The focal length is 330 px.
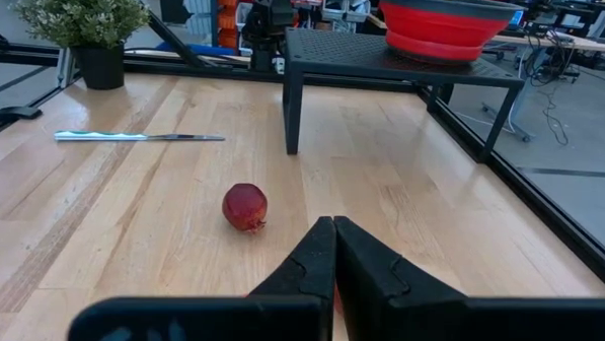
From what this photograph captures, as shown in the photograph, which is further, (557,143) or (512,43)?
(557,143)

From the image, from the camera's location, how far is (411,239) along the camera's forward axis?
363 millimetres

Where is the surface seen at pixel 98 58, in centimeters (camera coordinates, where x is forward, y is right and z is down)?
(55.7, -35.2, -19.3)

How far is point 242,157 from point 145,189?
135 mm

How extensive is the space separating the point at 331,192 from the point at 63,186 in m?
0.316

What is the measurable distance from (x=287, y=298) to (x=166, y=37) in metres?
0.739

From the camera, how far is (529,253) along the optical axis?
1.190ft

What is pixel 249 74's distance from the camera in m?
0.720

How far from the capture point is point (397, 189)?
43.9 centimetres

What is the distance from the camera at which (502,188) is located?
1.539 ft

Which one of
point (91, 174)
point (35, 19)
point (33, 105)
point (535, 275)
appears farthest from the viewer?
point (33, 105)

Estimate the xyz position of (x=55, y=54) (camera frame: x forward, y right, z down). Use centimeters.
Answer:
(65.9, -50.7, -23.8)

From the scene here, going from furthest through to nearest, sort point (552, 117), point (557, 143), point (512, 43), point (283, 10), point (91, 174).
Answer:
point (552, 117)
point (557, 143)
point (512, 43)
point (283, 10)
point (91, 174)

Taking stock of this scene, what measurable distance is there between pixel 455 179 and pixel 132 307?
50.4cm

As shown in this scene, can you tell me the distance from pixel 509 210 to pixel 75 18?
2.224ft

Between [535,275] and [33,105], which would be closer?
[535,275]

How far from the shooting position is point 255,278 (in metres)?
0.296

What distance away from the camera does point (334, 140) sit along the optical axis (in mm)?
536

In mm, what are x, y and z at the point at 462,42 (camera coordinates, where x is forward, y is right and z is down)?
(436, 213, -171)

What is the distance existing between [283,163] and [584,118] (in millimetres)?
4009

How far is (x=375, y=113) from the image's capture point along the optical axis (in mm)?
655

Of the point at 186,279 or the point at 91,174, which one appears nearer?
the point at 186,279

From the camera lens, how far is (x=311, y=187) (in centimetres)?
42.2
